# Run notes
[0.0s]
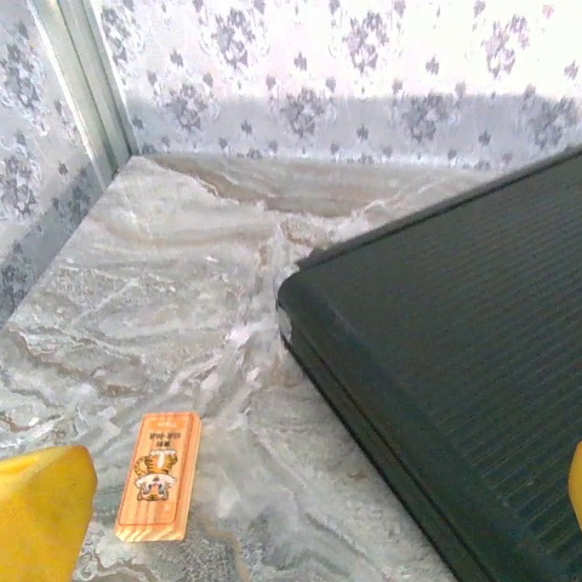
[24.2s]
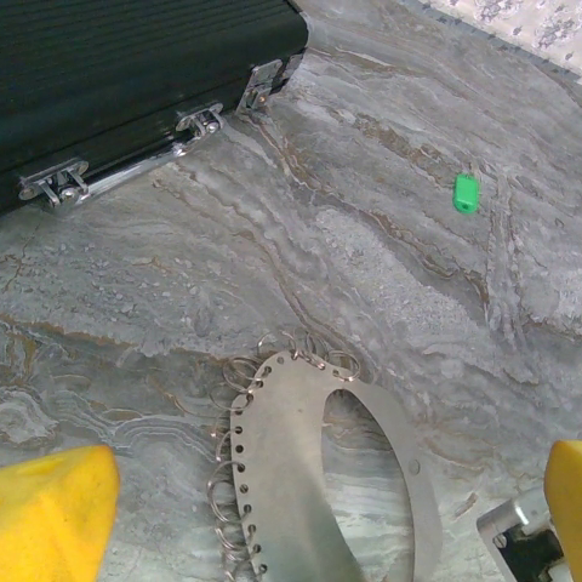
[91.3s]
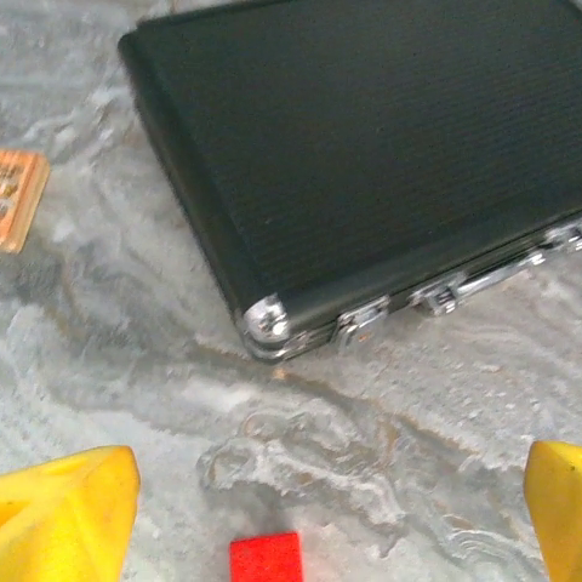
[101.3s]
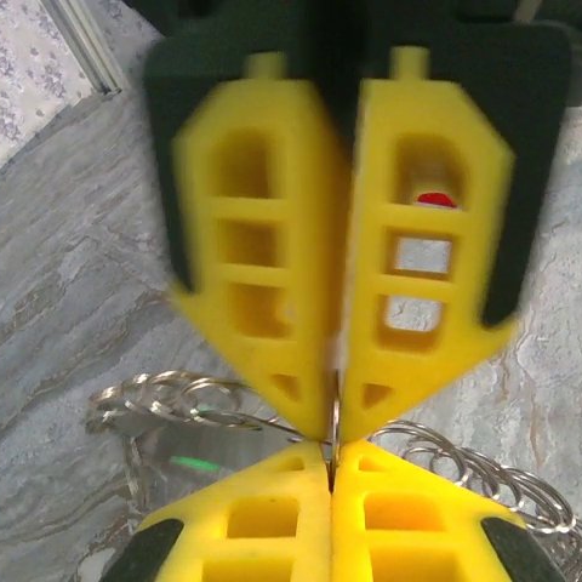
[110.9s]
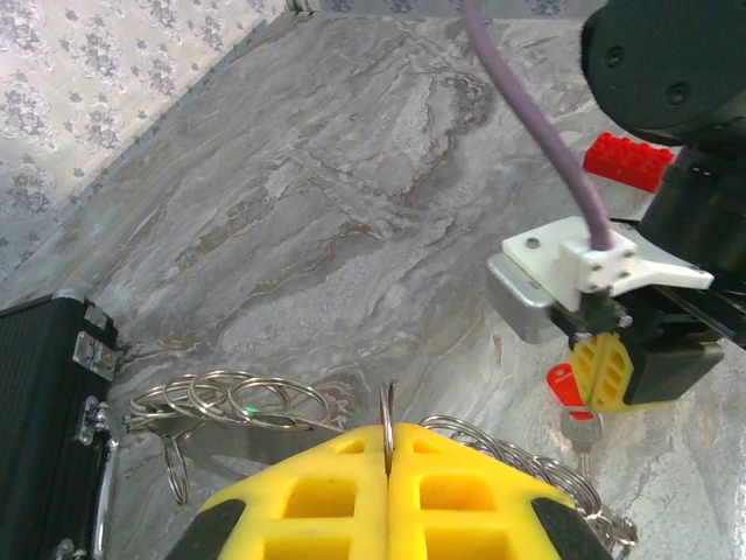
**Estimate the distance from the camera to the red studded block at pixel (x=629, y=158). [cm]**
38.3

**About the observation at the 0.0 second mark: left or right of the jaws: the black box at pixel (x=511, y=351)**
right

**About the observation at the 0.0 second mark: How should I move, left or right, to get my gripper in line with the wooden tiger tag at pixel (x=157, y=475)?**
left

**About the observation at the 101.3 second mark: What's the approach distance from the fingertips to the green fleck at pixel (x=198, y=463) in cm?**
14.4

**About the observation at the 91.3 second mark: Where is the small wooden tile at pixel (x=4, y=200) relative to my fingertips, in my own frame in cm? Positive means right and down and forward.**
-18.3, -0.4, 19.1

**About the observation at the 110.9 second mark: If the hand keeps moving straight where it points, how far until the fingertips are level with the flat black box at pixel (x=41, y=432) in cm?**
14.6

